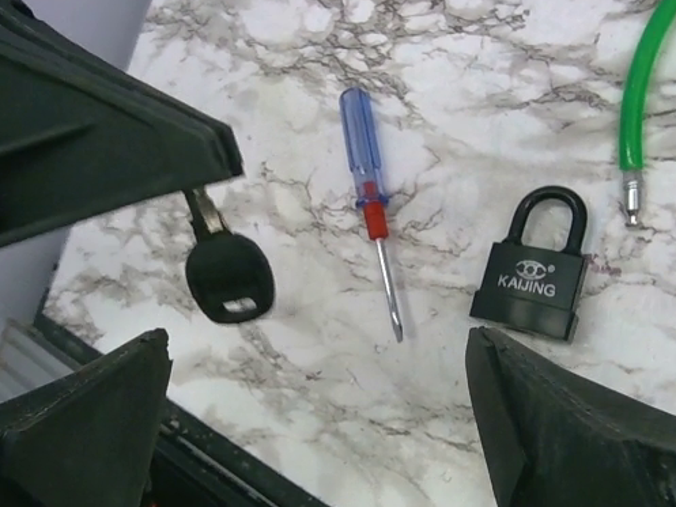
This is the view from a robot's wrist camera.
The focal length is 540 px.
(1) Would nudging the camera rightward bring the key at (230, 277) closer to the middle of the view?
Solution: no
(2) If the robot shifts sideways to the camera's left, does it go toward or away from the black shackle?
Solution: away from
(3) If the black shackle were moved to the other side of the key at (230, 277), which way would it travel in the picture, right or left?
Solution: left
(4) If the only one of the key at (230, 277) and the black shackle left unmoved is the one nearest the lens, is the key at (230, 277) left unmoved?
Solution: yes
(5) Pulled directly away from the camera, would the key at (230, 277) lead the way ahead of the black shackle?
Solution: no
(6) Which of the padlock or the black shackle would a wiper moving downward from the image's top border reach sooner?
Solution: the black shackle
